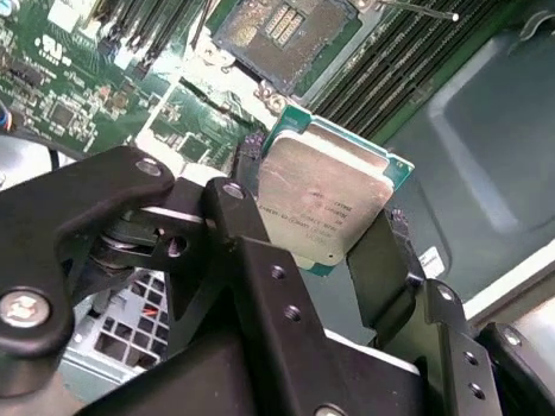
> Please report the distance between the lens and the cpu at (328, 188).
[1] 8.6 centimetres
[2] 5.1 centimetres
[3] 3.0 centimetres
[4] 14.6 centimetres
4
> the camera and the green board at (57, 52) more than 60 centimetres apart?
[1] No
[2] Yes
1
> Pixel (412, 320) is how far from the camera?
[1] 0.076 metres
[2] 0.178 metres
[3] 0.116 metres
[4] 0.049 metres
3
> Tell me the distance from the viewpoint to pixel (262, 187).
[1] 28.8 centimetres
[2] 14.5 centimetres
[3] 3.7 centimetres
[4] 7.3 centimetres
2
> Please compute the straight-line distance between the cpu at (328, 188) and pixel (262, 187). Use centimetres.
2.1 centimetres
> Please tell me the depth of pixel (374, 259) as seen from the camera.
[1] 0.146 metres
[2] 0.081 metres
1
